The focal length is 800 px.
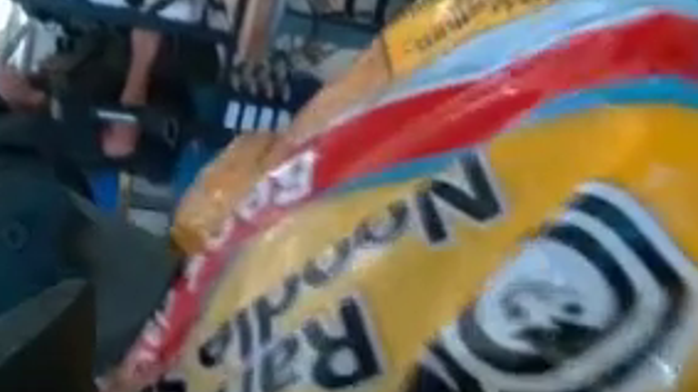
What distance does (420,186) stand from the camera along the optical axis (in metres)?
0.08

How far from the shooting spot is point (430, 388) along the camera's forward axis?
6.7 centimetres

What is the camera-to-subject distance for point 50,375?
8.3 centimetres

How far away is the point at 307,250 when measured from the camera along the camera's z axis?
0.08 m

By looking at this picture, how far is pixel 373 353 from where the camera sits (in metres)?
0.07

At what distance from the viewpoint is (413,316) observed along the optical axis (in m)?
0.07

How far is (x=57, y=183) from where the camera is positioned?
202mm

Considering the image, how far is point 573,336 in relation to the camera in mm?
66
